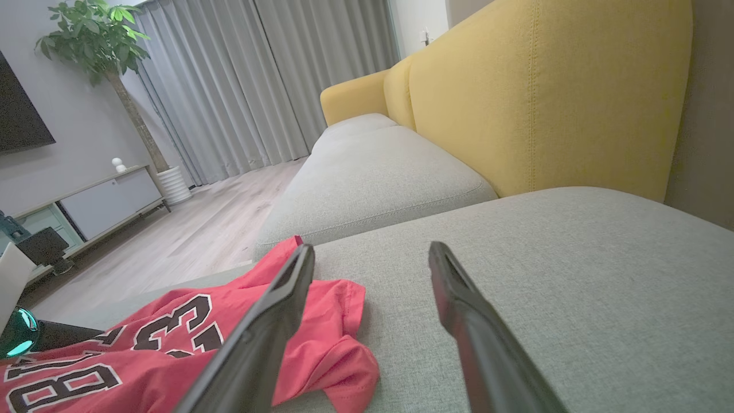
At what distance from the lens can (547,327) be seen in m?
0.20

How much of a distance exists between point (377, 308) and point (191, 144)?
4032 millimetres

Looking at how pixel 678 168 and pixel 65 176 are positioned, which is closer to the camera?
pixel 678 168

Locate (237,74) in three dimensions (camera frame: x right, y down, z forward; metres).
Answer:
(-1.472, -1.764, 3.171)

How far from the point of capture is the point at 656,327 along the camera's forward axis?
0.596 feet

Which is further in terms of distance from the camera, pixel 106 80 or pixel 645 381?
pixel 106 80

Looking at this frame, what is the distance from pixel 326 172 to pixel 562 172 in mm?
592

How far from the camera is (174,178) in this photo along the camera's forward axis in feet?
9.47

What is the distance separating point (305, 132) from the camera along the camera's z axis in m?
3.47

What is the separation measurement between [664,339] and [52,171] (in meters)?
3.24

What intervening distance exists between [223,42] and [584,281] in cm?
392.0

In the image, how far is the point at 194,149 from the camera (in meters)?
3.49

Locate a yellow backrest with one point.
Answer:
(545,104)

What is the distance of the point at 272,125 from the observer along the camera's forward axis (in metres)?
3.41

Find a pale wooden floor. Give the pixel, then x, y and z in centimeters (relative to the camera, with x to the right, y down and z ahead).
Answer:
(188,229), at (-128.3, 0.1, 201.8)

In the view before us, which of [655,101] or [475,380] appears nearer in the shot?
[475,380]

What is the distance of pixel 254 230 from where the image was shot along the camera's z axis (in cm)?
164.0

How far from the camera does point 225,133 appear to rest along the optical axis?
3441 millimetres

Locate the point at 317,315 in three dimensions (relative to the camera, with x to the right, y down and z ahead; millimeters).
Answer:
(-40, 68, 224)
